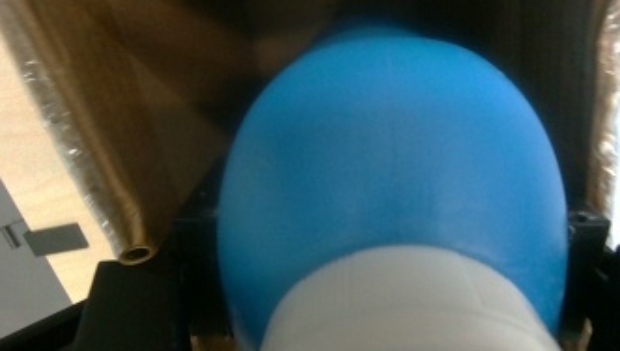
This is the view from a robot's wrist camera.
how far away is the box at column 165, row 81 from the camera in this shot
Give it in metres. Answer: Looks like 0.091 metres.
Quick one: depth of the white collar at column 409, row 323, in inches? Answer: That's 1.8 inches.
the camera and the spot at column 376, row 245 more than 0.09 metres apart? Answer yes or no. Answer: no
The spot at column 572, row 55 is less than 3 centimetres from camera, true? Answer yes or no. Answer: no
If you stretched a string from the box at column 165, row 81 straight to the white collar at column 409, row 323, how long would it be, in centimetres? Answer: Best guess: 7.3 centimetres.
